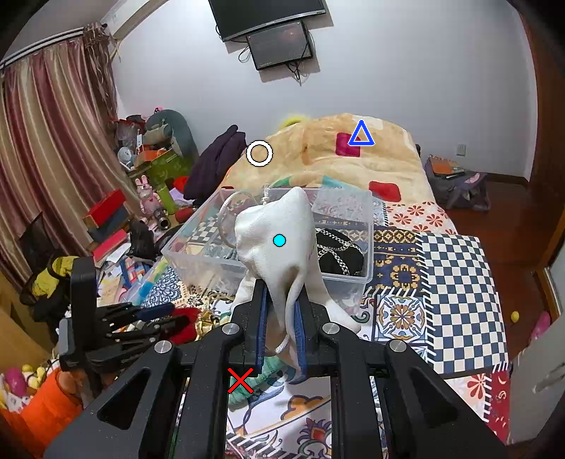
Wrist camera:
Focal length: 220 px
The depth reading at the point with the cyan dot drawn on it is 10.3cm.
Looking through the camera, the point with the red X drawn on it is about 16.9cm away.
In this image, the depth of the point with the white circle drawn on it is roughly 80.8cm.
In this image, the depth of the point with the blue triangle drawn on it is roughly 65.1cm.
